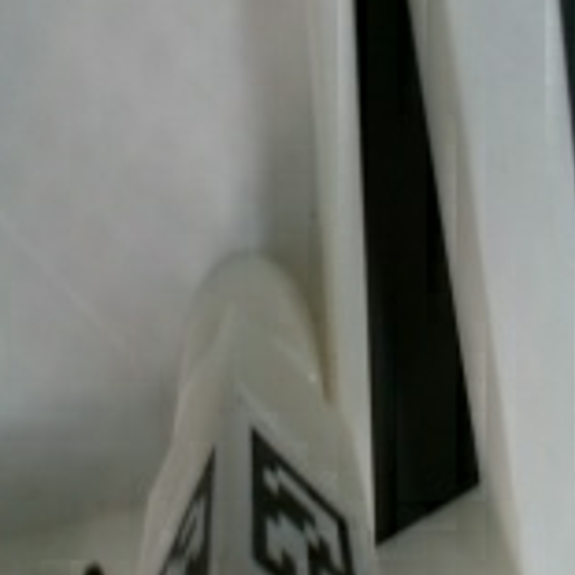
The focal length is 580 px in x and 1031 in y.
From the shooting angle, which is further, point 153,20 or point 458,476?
point 458,476

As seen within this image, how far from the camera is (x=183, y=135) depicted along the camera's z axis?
13.5 cm

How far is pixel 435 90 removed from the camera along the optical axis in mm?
128

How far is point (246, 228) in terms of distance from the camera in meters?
0.141

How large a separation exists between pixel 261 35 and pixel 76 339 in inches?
2.38

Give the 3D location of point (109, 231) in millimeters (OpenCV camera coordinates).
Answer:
(-41, -7, 139)

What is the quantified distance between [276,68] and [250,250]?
0.025m

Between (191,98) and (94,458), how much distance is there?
58 millimetres

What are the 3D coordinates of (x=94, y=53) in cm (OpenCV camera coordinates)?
(-4.2, -2.8, 13.0)

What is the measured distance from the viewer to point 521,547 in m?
0.134

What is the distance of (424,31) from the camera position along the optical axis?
5.03 inches

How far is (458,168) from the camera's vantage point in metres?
0.123

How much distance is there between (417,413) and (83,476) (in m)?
0.088

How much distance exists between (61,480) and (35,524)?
0.034ft

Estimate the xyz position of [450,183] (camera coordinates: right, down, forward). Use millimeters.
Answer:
(37, -13, 132)

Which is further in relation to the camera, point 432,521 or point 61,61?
point 432,521

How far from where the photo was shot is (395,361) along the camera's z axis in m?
0.154

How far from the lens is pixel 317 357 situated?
5.48 inches

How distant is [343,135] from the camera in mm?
126

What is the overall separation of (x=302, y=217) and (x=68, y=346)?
59mm

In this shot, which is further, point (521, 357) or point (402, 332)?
point (402, 332)
